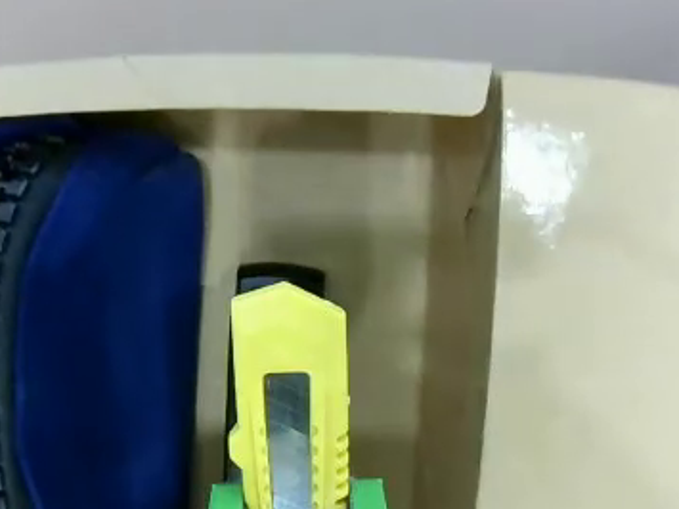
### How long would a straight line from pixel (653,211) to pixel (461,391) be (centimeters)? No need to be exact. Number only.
8

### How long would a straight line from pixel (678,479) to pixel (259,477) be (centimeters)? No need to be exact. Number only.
13

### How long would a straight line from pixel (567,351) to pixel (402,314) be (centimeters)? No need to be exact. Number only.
9

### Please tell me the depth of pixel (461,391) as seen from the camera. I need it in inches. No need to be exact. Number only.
8

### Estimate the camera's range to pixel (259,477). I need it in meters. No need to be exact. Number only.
0.13

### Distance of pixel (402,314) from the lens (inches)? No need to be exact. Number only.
10

